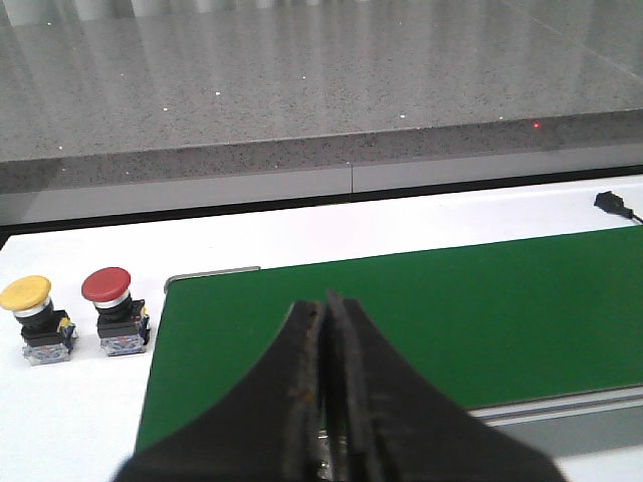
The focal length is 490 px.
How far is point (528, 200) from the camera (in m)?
0.60
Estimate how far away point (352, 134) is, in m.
0.56
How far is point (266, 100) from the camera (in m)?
0.65
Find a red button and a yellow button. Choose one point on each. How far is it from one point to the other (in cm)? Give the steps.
Red button: pixel (108, 283), depth ≈ 40.5 cm
Yellow button: pixel (27, 291), depth ≈ 40.2 cm
Offset across the image ≈ 6.4 cm
Depth offset = 40.5 − 40.2 = 0.3 cm
Total distance = √(offset across the image² + depth offset²) = √(6.4² + 0.3²) = 6.4 cm
